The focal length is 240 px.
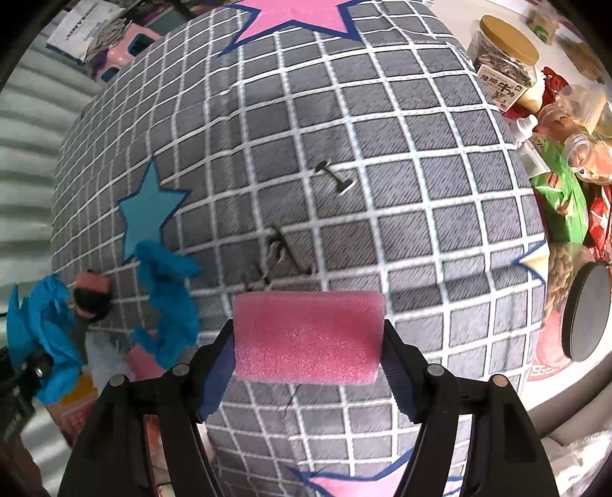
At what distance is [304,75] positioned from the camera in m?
0.162

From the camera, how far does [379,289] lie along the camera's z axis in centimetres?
15.9

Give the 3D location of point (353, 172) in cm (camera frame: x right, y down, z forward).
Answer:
(3.3, -6.4, 15.9)

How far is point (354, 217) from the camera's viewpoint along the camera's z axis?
16.1cm

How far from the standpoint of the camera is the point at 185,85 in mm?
190

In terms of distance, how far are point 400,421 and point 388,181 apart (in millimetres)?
197

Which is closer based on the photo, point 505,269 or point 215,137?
point 505,269

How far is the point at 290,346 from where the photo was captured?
100mm

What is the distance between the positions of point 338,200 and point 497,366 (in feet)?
0.633

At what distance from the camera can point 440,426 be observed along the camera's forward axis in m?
0.046

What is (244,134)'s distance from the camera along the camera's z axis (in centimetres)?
17.5

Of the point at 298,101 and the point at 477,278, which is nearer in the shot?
the point at 477,278

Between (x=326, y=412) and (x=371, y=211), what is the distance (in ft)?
0.547

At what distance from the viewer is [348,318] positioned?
0.100m

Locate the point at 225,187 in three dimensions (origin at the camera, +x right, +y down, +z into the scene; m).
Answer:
(-0.068, -0.061, 0.181)

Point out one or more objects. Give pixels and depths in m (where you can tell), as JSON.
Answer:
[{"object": "mat", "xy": [420, 153], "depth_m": 0.147}, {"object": "pink foam block", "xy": [308, 337], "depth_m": 0.100}, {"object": "black disc", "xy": [585, 310]}]

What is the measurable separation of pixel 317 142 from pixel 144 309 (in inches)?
9.45
